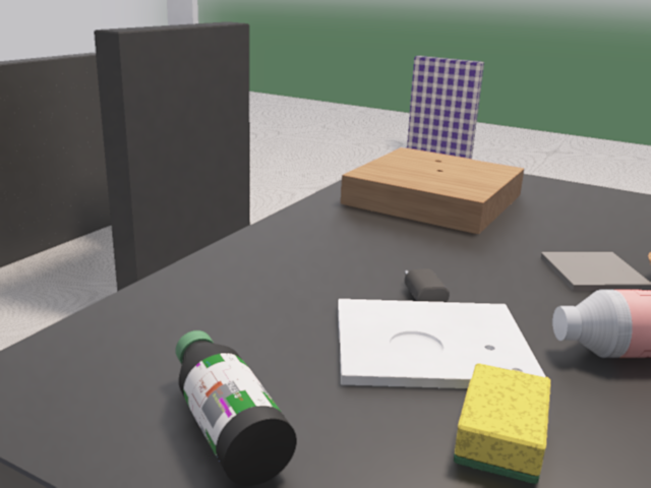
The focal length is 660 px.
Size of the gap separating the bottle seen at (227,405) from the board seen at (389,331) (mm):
78mm
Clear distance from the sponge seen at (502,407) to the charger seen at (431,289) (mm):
149mm
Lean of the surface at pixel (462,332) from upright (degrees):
90°
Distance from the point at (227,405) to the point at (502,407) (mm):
192mm
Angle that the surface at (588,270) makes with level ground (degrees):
0°
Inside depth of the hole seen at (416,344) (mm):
4mm
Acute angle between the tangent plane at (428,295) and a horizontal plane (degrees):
89°
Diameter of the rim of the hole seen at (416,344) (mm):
48mm
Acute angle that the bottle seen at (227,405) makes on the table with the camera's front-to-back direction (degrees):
29°
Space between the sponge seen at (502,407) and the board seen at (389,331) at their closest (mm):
9mm
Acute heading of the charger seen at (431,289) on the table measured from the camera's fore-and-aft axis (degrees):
12°
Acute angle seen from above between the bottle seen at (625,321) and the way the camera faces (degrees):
86°
